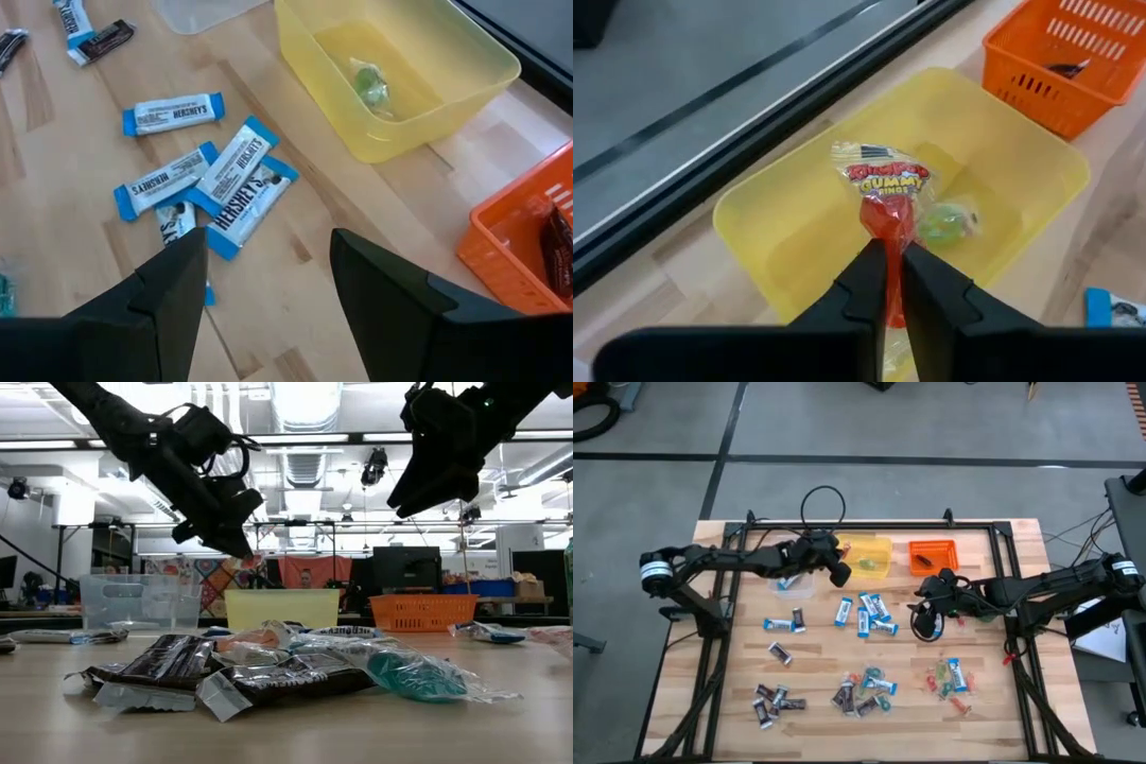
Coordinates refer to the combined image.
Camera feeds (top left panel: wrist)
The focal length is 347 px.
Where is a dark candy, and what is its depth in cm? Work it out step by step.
Position in the image: (555, 250)
Edge pixels: (552, 206), (570, 299)
Size in the image = √((570 - 552)² + (299 - 206)²) = 95 px
Real size ≈ 6.4 cm
Distance = focal length · real size / size in the image = 347 · 6.4 / 95 = 23.4 cm
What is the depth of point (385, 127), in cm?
23.6
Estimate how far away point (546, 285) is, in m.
0.236
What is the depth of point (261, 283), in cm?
25.0
